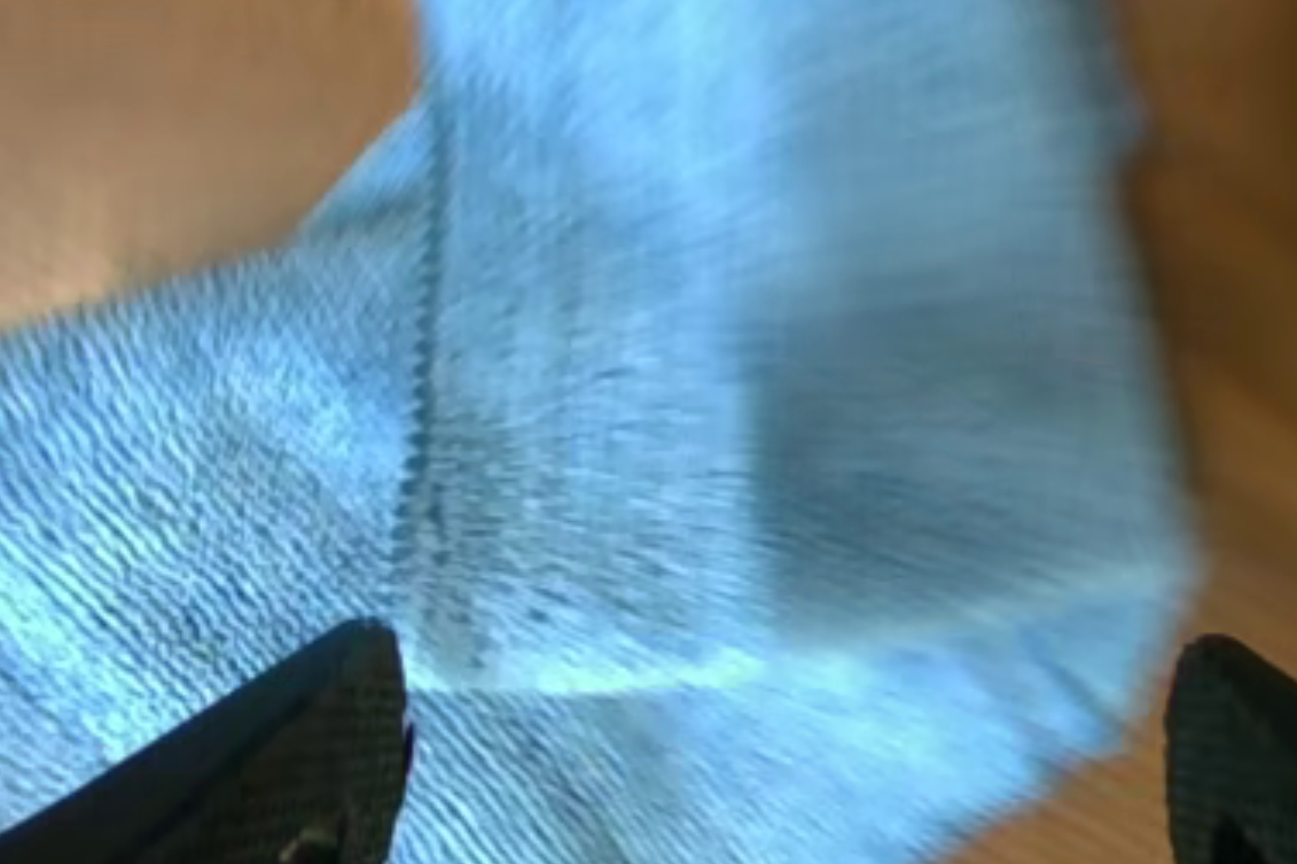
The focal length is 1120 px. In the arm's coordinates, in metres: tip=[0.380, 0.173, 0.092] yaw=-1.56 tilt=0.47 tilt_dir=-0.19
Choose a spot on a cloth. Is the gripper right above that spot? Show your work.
Cloth: pixel (665, 404)
Spot straight below the gripper: (723, 533)
Error right in the picture ≈ -0.011 m
Error up in the picture ≈ 0.022 m
Picture right, in the arm's axes = (cos(yaw), sin(yaw)) = (cos(-1.56), sin(-1.56)) = (0.011, -1.000)
Picture up, in the arm's axes = (-sin(yaw), cos(yaw)) = (1.000, 0.011)
Move = error right * picture right + error up * picture up = -0.011 * (0.011, -1.000) + 0.022 * (1.000, 0.011) = (0.022, 0.011) m
Goal = tip + move = (0.380, 0.173) + (0.022, 0.011) = (0.402, 0.184) m
Length of the move = sqrt(0.022^2 + 0.011^2) = 0.025 m
Lined up (within 0.02 m)? 0.025 >= 0.02, so no
